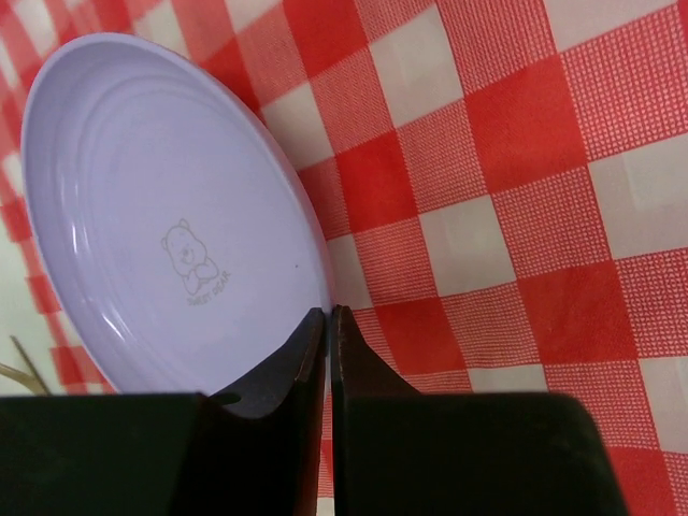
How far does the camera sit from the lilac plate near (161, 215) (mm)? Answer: The depth is 213 mm.
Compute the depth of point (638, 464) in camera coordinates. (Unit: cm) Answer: Somewhere near 14.1 cm.
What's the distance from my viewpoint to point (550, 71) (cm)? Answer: Roughly 12.5 cm from the viewpoint.
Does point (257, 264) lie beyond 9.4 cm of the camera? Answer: Yes.
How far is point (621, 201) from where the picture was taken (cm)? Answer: Looks like 12.5 cm.
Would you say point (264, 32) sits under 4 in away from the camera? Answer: No.
